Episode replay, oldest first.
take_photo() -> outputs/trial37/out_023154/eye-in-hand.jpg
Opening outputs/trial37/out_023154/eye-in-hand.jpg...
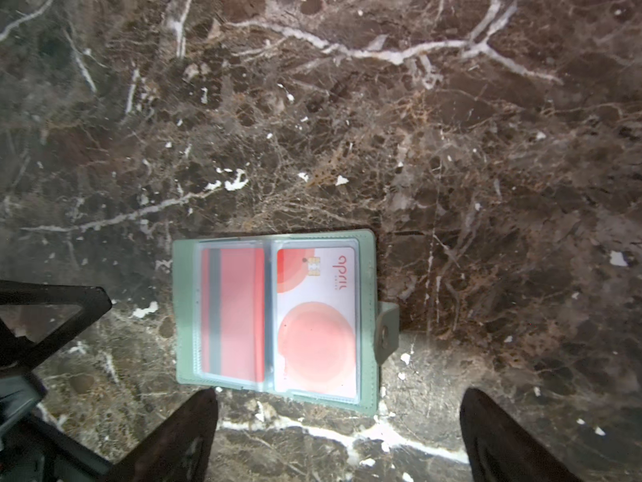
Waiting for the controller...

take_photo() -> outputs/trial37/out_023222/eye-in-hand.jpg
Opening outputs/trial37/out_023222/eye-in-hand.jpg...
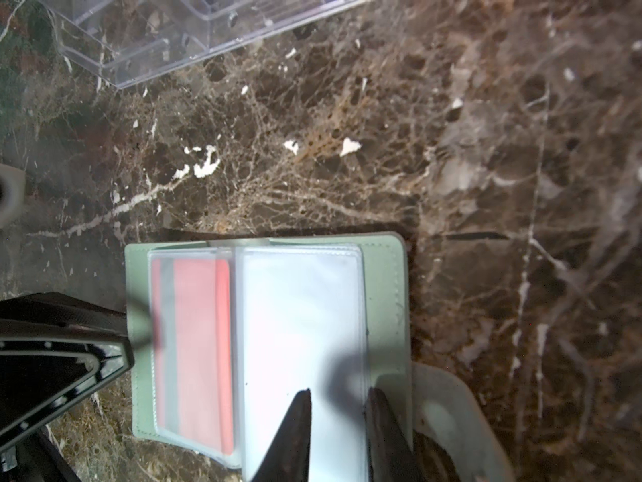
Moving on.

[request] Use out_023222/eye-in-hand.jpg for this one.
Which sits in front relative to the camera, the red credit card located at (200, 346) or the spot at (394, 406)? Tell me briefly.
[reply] The nearer one is the spot at (394, 406).
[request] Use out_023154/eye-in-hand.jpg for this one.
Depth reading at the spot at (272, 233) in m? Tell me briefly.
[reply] Roughly 0.199 m from the viewpoint.
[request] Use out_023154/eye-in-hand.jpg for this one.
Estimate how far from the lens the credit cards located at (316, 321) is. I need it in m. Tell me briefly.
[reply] I'd estimate 0.174 m.
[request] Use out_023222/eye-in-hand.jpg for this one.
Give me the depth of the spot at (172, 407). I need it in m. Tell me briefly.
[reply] Close to 0.145 m.
